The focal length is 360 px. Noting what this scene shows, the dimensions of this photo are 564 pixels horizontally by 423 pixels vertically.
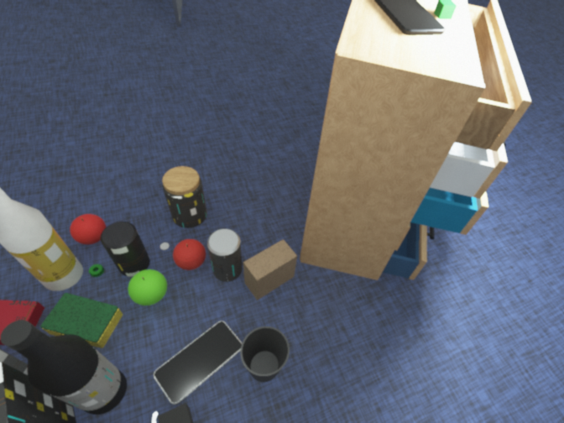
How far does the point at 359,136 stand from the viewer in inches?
21.06

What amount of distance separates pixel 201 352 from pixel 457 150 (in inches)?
25.00

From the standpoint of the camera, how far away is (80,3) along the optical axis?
158.0cm

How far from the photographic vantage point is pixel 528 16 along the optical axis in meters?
1.92

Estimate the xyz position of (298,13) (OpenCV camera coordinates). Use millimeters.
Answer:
(81, -937, 1690)

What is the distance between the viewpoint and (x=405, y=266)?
2.616 feet

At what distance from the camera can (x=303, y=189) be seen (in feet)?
3.30

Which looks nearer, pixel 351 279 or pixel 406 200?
pixel 406 200

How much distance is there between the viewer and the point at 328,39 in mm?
1556

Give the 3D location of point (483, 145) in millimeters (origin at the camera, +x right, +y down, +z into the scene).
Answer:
(303, -99, 509)

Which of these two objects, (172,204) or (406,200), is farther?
(172,204)

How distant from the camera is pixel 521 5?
2.01 m

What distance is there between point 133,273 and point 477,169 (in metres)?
0.71

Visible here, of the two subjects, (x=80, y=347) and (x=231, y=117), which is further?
(x=231, y=117)

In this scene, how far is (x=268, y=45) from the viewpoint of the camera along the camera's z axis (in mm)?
1485

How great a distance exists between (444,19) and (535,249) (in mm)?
703

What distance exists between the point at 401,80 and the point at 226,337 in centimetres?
57.8
